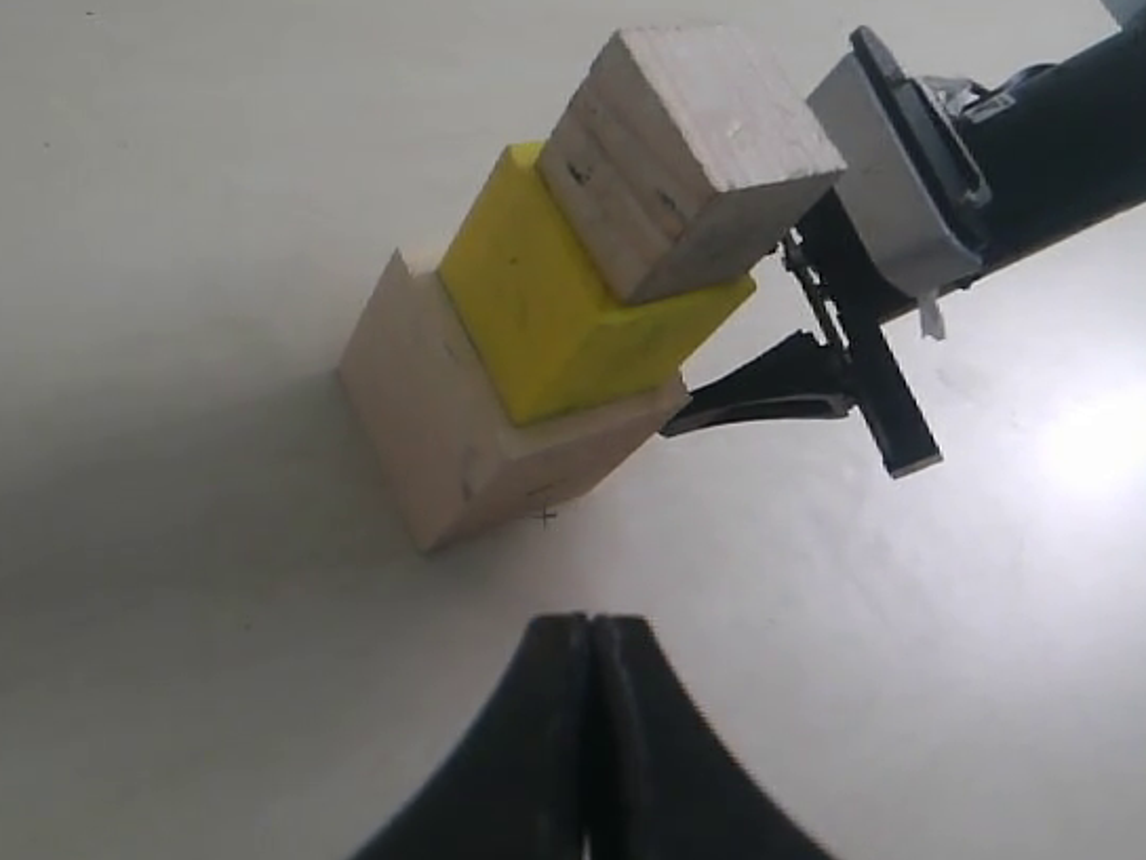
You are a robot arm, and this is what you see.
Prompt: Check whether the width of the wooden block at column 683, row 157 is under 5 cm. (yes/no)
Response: No

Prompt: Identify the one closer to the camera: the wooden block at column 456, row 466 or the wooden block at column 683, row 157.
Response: The wooden block at column 683, row 157

